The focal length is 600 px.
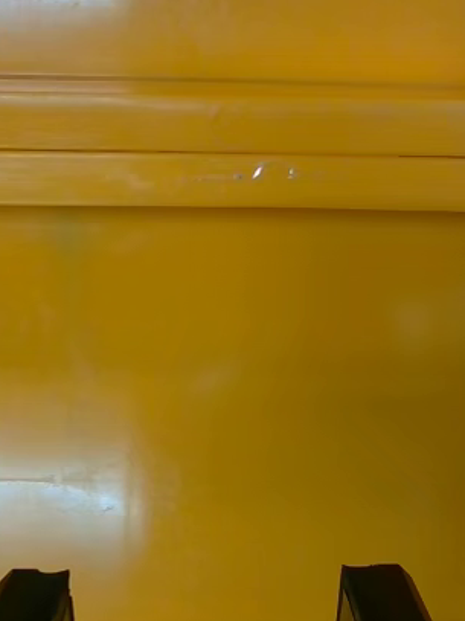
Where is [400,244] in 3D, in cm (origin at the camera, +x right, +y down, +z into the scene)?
(6.8, -2.7, 24.4)

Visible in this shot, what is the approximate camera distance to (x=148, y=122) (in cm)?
16.1

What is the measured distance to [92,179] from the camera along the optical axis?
16.6 cm

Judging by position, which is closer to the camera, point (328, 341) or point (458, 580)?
point (328, 341)

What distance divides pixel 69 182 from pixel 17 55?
3.14 inches

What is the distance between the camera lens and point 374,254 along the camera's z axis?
245 mm

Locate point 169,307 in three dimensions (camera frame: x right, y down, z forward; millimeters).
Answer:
(-26, -1, 248)

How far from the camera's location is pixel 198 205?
17.0 centimetres

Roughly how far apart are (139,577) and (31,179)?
214 mm

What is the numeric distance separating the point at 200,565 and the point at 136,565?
0.032 metres

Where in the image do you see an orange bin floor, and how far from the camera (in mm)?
[229, 382], 261 mm

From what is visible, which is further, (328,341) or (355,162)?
(328,341)

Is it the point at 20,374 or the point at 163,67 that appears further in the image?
the point at 20,374

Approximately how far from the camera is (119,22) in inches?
8.29

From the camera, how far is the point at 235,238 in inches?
9.43

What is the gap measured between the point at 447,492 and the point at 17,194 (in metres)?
0.235

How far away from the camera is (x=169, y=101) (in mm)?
161

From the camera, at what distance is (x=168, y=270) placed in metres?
0.243
